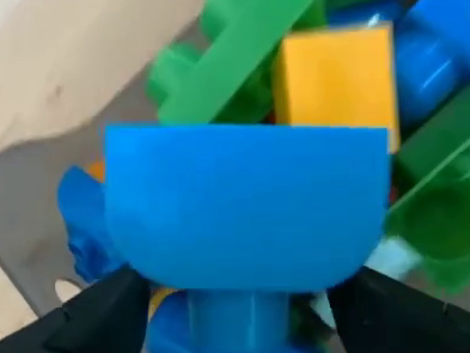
(1) The gripper should point straight at the small yellow plastic brick located at (333, 71). How far must it move in each in-plane direction?
[A] left 28 mm / down 53 mm [B] left 28 mm / up 53 mm [C] right 28 mm / down 53 mm [D] right 28 mm / up 53 mm
Solution: D
(2) How far to go forward till I'm level with the small yellow plastic brick located at (333, 71)?
[A] 22 mm [B] 46 mm
Solution: A
